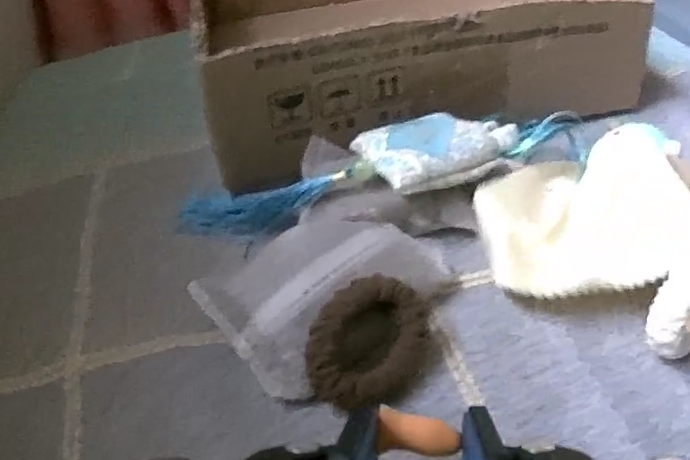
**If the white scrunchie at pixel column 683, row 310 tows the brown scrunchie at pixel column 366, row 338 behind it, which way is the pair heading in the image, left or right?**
right

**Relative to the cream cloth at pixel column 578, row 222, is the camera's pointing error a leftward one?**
yes

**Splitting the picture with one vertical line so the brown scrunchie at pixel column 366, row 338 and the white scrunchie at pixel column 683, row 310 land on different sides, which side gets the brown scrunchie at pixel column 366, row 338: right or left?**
left

